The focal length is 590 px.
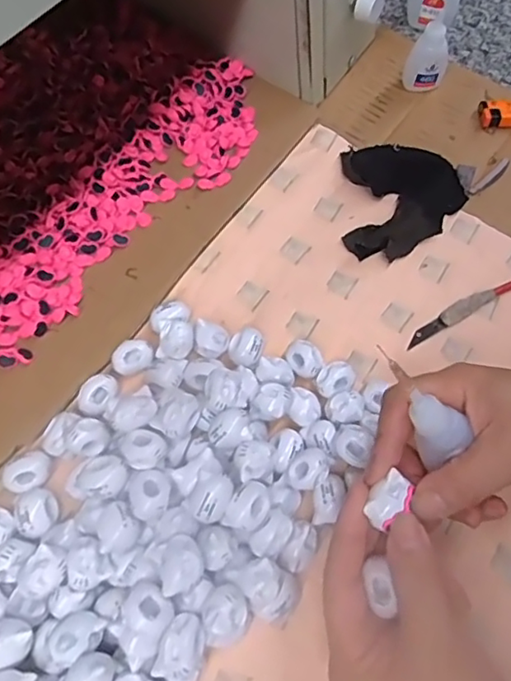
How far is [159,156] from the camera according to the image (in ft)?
1.423

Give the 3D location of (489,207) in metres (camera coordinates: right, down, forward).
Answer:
(0.175, -0.099, 0.409)

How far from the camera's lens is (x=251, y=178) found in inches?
16.78

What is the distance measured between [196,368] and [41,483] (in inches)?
4.10

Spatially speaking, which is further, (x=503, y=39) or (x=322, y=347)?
(x=503, y=39)

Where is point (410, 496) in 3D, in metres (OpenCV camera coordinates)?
(0.072, 0.070, 0.279)

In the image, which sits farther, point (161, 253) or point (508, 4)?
point (508, 4)

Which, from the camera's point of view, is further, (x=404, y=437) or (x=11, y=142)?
(x=11, y=142)

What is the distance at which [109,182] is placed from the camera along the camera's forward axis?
424mm

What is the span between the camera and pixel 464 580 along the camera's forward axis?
327 millimetres

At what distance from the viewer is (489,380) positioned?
28.4cm

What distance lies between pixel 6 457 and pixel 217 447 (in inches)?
4.85

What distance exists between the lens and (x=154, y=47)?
44.5 centimetres

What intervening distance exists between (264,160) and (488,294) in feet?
0.626

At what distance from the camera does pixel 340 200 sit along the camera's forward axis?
42.6 cm

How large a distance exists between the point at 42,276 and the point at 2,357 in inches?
2.20

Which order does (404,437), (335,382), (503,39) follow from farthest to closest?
1. (503,39)
2. (335,382)
3. (404,437)

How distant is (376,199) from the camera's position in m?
0.422

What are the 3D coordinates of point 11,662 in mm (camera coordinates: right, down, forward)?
(-110, 145, 319)

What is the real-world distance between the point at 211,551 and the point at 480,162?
0.329m

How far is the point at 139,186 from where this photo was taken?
16.65 inches

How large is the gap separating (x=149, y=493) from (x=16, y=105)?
306 mm

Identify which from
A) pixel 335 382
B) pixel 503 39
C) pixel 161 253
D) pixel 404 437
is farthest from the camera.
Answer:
pixel 503 39
